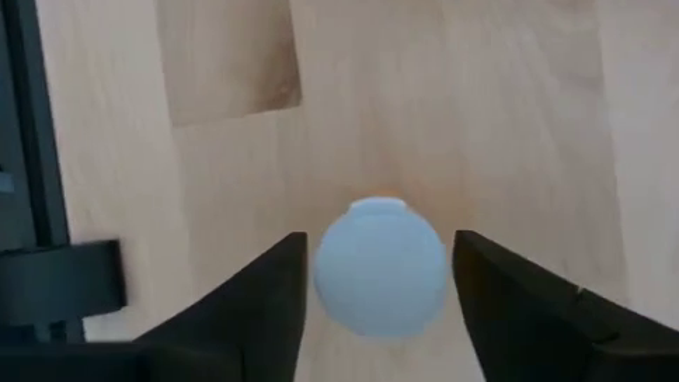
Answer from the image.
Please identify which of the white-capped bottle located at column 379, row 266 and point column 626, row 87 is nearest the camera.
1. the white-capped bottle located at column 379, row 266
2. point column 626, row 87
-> 1. the white-capped bottle located at column 379, row 266
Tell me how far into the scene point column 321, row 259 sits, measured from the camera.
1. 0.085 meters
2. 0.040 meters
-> 1. 0.085 meters
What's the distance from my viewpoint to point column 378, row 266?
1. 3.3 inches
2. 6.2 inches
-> 1. 3.3 inches
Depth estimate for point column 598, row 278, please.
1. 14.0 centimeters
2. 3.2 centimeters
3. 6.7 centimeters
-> 1. 14.0 centimeters
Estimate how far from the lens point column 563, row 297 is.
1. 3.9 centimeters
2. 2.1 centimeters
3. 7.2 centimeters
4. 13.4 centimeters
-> 3. 7.2 centimeters
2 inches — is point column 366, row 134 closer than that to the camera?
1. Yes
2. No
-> 2. No
